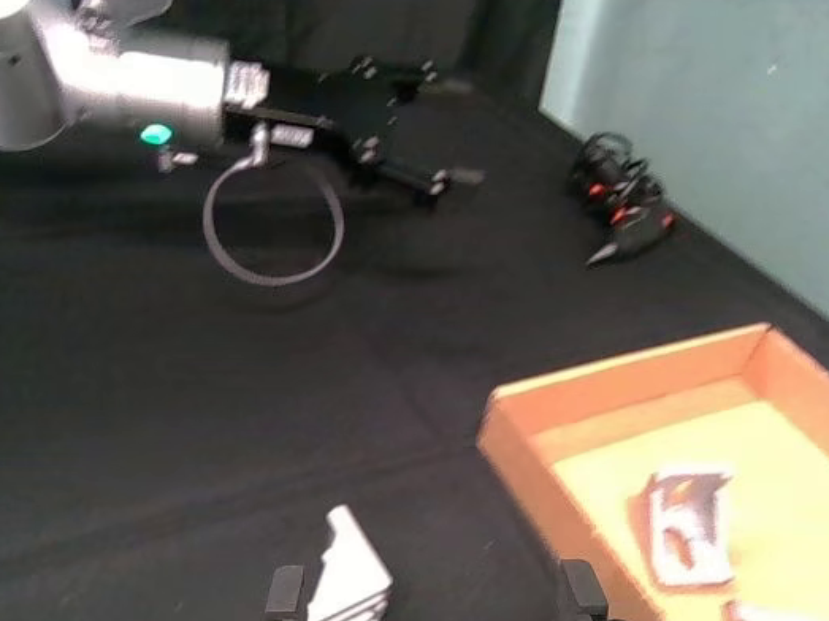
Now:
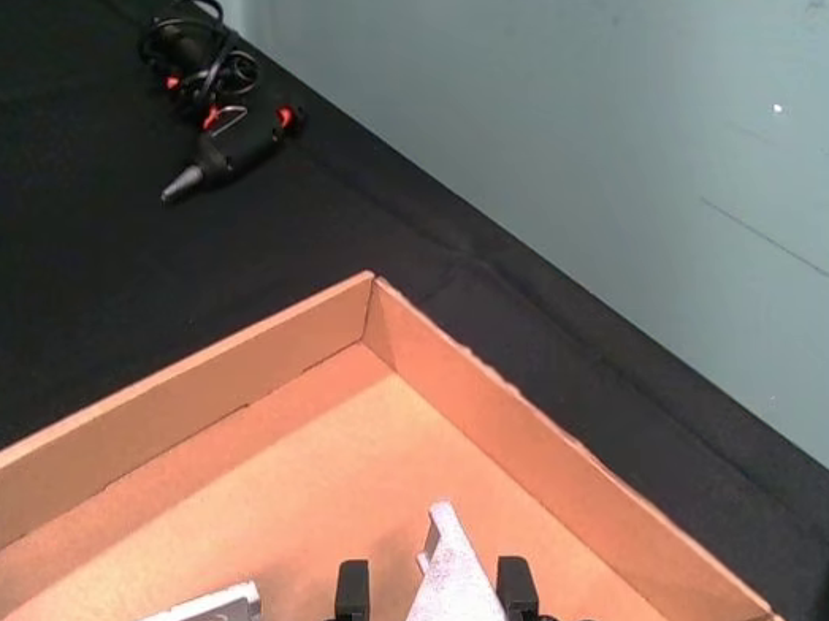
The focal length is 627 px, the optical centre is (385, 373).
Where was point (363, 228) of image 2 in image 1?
[726, 306]
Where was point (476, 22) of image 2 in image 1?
[796, 170]
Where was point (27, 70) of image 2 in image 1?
[483, 171]
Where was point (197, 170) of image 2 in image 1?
[613, 247]
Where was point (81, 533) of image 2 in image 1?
[573, 438]
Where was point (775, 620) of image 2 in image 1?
out of view
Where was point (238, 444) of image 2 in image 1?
[659, 416]
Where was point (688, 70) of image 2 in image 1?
out of view
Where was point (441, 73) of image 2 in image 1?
[750, 208]
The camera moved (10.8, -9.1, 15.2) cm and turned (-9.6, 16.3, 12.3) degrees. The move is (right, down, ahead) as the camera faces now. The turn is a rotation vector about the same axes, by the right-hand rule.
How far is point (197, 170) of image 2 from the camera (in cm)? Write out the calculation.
Same point in image 1: (613, 247)
Lens distortion: small
Corrected for the turn = (613, 247) rotated by (9.6, -16.3, -12.3) degrees = (390, 116)
Disparity in x = 390 - 197 = 193 px
Pixels from centre = 390 - 385 = 5 px
Depth = (focal length * move right - pixels from centre * move ahead) / disparity = (627 * 10.8 - 5 * 15.2) / 193 = (6771.6 - 76) / 193 = 6695.6 / 193 = 34.7 cm
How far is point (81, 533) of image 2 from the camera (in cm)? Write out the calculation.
Same point in image 1: (573, 438)
Lens distortion: small
Corrected for the turn = (573, 438) rotated by (9.6, -16.3, -12.3) degrees = (388, 311)
Disparity in x = 388 - 81 = 307 px
Pixels from centre = 388 - 385 = 3 px
Depth = (focal length * move right - pixels from centre * move ahead) / disparity = (627 * 10.8 - 3 * 15.2) / 307 = (6771.6 - 45.6) / 307 = 6726 / 307 = 21.9 cm
